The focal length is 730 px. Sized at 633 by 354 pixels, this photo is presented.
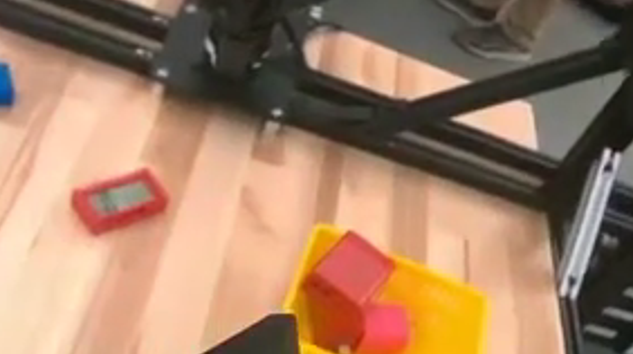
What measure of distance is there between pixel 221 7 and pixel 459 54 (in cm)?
185.1

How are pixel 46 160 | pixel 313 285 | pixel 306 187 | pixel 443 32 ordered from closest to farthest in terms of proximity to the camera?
pixel 313 285, pixel 46 160, pixel 306 187, pixel 443 32

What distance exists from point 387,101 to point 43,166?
1.080 feet

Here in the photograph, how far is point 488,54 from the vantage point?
2.464 metres

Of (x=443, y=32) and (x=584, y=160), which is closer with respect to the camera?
(x=584, y=160)

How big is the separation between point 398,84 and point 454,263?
0.812 ft

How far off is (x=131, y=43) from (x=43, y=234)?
228 mm

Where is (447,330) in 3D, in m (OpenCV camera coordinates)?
(0.110, 0.129, 0.594)

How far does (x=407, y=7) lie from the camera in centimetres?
251.3

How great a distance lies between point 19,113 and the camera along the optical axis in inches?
25.12

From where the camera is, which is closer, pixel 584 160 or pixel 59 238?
pixel 59 238

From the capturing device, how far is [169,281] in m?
0.570

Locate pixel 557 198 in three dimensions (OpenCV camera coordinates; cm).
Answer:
(25.7, 2.2, 74.8)

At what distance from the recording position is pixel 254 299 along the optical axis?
1.903ft

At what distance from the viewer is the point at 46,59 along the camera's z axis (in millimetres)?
690

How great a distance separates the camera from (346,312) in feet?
1.722

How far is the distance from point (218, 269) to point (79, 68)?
0.241 meters

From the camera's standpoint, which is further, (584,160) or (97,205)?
(584,160)

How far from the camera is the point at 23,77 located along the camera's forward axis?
66.7 cm

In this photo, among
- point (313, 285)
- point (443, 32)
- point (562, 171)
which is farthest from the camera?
point (443, 32)

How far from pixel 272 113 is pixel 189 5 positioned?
15.1 centimetres

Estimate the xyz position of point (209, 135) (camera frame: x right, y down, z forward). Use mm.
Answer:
(-94, -37, 689)

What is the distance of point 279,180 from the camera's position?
26.70 inches
